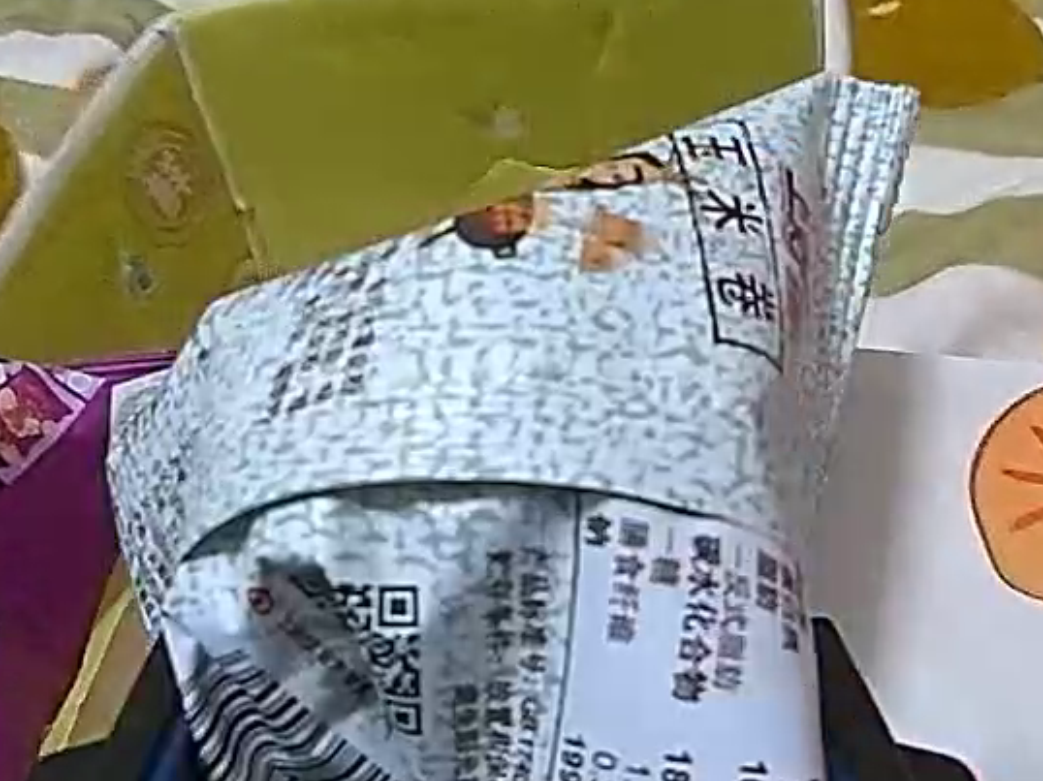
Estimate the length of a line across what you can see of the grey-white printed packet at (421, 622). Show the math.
Actual span ≈ 5.5 cm
Edge pixels: (154, 618), (808, 630)
Span in the image = √((808 − 154)² + (630 − 618)²) = 654 px
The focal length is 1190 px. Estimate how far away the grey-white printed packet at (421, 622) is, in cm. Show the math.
Distance from the camera = focal length × actual span / span in the image = 1190 × 5.5 / 654 = 10.0 cm
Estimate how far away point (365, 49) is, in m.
0.402
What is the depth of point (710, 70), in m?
0.362
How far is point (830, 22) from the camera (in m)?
0.315
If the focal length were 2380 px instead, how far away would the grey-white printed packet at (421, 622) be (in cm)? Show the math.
Distance from the camera = focal length × actual span / span in the image = 2380 × 5.5 / 654 = 20.0 cm
